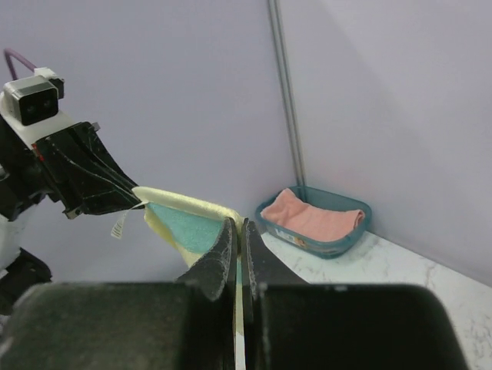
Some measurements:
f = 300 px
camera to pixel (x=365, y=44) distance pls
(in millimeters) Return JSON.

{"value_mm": 730}

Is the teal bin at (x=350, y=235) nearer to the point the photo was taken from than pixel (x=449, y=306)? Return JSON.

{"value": false}

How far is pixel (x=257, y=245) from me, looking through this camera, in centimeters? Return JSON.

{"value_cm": 10.9}

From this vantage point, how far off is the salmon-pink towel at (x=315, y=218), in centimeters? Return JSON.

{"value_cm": 104.5}

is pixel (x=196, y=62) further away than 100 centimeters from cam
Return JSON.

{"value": false}

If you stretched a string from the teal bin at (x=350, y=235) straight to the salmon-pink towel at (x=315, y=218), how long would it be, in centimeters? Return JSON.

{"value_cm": 20.5}

